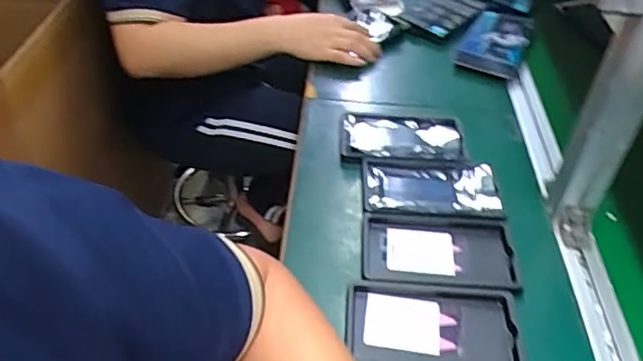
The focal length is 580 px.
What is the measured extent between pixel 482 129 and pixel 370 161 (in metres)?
0.164

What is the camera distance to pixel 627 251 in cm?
67.5

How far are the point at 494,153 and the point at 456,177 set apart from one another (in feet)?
0.351

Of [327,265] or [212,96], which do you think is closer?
[327,265]

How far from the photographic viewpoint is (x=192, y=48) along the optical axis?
2.820 ft

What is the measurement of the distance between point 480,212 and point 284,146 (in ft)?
1.738

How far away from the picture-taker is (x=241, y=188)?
136.3 centimetres

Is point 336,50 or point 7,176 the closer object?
point 7,176

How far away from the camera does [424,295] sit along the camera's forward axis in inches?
22.16

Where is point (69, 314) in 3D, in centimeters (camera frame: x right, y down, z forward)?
(-9.5, 5.0, 21.7)

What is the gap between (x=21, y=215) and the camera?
213mm

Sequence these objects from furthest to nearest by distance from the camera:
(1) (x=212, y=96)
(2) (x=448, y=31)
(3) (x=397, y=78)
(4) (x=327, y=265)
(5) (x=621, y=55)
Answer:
(1) (x=212, y=96) > (2) (x=448, y=31) > (3) (x=397, y=78) > (4) (x=327, y=265) > (5) (x=621, y=55)

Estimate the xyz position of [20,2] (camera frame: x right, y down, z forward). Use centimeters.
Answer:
(-66.9, -39.6, 127.8)

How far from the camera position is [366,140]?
0.727 metres

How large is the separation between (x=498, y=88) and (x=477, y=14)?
0.652ft

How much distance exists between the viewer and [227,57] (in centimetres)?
86.8

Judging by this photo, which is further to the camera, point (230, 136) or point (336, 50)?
point (230, 136)

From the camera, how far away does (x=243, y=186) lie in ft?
4.444

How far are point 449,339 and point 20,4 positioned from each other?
1216 millimetres

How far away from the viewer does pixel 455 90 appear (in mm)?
816

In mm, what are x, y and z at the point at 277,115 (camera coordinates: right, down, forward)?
(-82, -121, 1080)

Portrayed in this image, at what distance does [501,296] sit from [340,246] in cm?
16.6

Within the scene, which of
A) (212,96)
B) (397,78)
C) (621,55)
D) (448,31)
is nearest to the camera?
(621,55)
